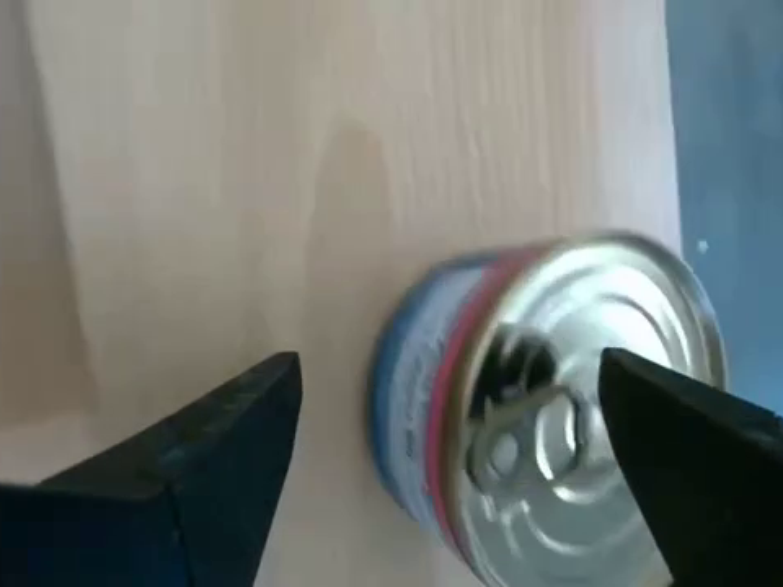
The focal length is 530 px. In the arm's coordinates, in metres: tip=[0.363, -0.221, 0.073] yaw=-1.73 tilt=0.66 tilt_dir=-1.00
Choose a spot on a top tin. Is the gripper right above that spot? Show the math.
Top tin: at (540, 450)
Where the gripper would land: (415, 381)
Error right in the picture ~ 0.023 m
Error up in the picture ~ -0.016 m
Picture right, in the arm's axes = (cos(yaw), sin(yaw)) = (cos(-1.73), sin(-1.73)) = (-0.159, -0.987)
Picture up, in the arm's axes = (-sin(yaw), cos(yaw)) = (0.987, -0.159)
Move = error right * picture right + error up * picture up = 0.023 * (-0.159, -0.987) + (-0.016) * (0.987, -0.159) = (-0.019, -0.020) m
Target = tip + move = (0.363, -0.221) + (-0.019, -0.020) = (0.344, -0.241) m
Distance to move = sqrt((-0.019)**2 + (-0.020)**2) = 0.028 m
Lined up (within 0.02 m)? 0.028 >= 0.02, so no
